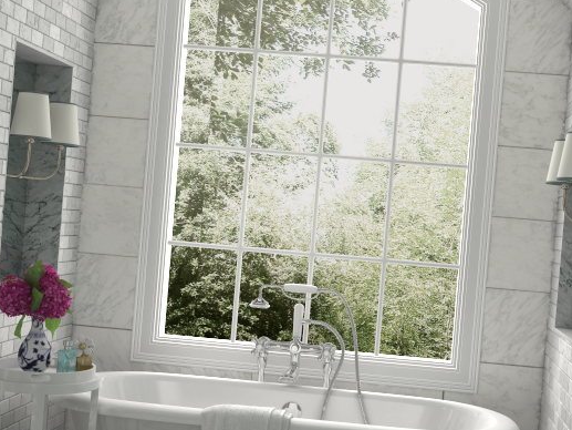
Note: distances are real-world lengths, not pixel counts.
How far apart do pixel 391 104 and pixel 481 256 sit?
533cm

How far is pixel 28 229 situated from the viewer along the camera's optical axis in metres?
5.03

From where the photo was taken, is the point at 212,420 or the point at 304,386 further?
the point at 304,386

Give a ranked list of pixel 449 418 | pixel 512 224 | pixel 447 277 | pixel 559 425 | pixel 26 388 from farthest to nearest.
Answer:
pixel 447 277 > pixel 512 224 > pixel 449 418 > pixel 559 425 > pixel 26 388

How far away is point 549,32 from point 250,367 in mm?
2315

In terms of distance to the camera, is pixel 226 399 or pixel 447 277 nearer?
pixel 226 399

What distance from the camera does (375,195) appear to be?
400 inches

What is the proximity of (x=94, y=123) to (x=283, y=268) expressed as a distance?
205 inches

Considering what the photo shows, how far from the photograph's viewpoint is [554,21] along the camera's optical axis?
16.3ft

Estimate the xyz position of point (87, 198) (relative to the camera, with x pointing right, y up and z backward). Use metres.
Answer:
(-1.05, 0.08, -5.28)

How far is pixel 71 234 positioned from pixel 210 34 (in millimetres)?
5622

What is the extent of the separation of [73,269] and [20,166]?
64 centimetres

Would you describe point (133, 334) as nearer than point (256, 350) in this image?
No

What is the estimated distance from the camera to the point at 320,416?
4.79 m

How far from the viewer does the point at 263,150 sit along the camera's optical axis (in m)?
5.18

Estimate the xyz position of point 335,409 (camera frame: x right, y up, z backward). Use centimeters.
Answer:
(25, -95, -479)

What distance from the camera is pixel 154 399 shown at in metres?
4.89

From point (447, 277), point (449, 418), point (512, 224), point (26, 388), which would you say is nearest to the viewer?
point (26, 388)

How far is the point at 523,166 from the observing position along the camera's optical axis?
4.97 metres

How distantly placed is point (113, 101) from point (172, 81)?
1.09 feet

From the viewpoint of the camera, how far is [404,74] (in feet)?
33.2

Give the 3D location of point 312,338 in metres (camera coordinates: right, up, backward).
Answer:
(0.28, -1.29, -10.23)

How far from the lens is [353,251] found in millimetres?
10180
